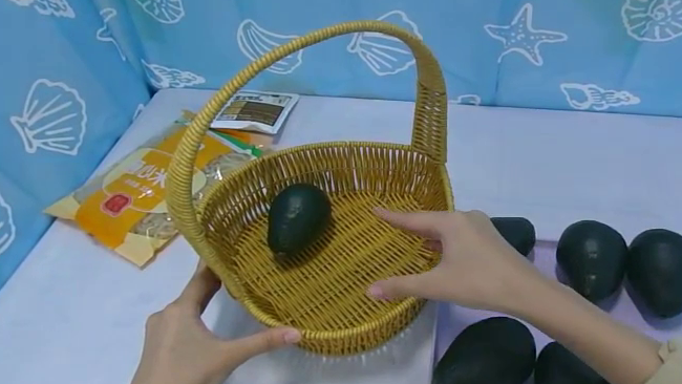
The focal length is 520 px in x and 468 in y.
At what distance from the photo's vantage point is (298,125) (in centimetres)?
71.4

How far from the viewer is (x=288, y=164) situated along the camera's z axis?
58.7 centimetres

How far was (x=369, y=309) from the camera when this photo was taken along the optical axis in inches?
19.94

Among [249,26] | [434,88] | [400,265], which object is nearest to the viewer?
[434,88]

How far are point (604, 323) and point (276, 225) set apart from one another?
1.069 ft

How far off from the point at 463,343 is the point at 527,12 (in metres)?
0.437

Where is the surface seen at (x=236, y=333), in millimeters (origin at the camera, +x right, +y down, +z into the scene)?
(-100, 150, 515)

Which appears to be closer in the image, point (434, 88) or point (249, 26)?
point (434, 88)

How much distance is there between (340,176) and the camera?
60.0cm

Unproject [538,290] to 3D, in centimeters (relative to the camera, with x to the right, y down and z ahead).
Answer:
(12.3, 6.8, 31.3)

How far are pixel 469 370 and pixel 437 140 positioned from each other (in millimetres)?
240

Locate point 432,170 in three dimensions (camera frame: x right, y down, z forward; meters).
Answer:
(0.098, -0.025, 0.549)

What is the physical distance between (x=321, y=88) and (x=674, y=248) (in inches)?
20.18

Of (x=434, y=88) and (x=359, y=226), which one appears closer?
(x=434, y=88)

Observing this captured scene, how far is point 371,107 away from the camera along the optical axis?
0.696 m

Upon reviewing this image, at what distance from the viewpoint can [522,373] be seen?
16.29 inches

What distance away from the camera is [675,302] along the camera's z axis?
442 mm

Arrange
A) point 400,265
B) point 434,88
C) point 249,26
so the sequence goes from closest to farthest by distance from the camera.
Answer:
point 434,88 < point 400,265 < point 249,26

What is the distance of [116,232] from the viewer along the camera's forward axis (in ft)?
1.962

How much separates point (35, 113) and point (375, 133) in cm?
38.6

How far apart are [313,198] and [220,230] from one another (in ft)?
0.344

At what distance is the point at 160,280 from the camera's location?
21.99 inches

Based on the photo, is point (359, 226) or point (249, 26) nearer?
point (359, 226)
